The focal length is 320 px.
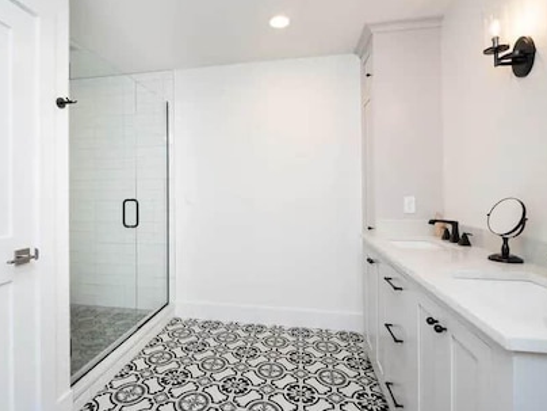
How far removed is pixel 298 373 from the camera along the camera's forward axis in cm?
217

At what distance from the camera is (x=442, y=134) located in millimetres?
2487

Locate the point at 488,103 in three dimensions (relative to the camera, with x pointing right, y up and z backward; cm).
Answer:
(116, 55, -193)

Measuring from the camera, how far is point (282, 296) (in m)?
3.06

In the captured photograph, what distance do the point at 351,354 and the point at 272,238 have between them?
1183 mm

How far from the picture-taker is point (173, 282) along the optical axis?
10.4 ft

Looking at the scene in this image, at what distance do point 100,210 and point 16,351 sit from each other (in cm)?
167

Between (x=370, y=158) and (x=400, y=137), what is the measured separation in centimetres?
27

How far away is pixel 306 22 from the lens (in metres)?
2.43

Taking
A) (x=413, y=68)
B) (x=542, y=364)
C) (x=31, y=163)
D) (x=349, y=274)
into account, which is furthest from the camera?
(x=349, y=274)

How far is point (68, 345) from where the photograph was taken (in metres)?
1.61

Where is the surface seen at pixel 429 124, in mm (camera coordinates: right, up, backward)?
(1111, 583, -2493)

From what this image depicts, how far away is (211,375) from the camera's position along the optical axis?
2089 millimetres

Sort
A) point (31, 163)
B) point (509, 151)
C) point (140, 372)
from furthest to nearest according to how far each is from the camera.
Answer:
point (140, 372)
point (509, 151)
point (31, 163)

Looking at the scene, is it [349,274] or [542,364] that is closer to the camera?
[542,364]

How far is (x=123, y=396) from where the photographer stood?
71.3 inches

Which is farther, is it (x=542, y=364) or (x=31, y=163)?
(x=31, y=163)

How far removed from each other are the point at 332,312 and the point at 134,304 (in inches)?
72.2

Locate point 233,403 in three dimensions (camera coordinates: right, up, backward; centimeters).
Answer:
(-24, -114, -180)

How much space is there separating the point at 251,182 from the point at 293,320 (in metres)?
1.36

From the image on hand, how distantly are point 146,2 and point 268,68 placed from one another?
50.3 inches

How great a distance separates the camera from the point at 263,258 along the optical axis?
309 cm
